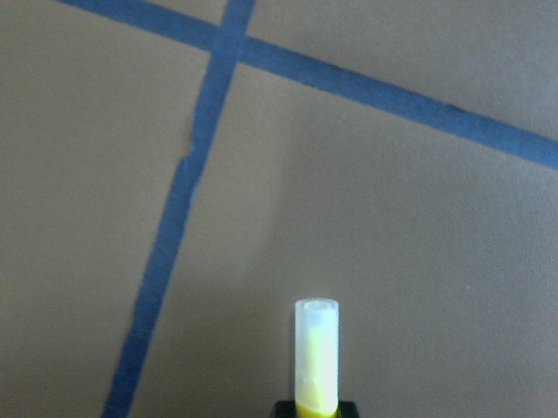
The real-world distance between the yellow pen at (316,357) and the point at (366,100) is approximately 96 mm.
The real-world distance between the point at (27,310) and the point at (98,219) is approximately 46 mm.
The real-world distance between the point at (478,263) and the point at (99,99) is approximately 159 mm.
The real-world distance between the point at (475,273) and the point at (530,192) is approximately 38 mm.
